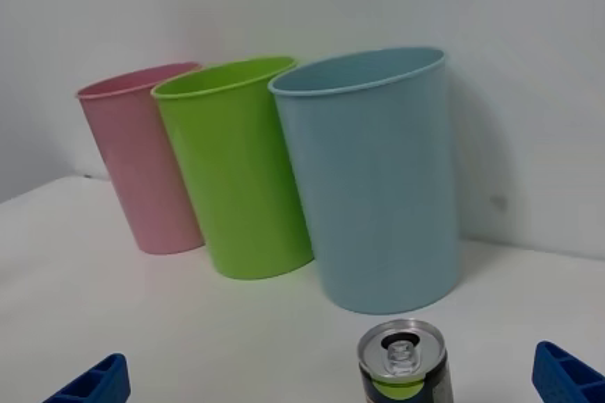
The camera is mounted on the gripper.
Input: Between saying the pink bin near 128,129 is on the photo's right and saying it is on the photo's left, which is the mistake, the first or the second?
Output: The first
Input: If a gripper is opened to exactly fit the light blue bin near 372,157 and then used on the can near 406,377, would the opening be too wide or too narrow?
Output: Too wide
Input: If someone assumed the light blue bin near 372,157 was exactly as large as the can near 406,377, would they overestimate or underestimate the size of the light blue bin near 372,157?
Output: Underestimate
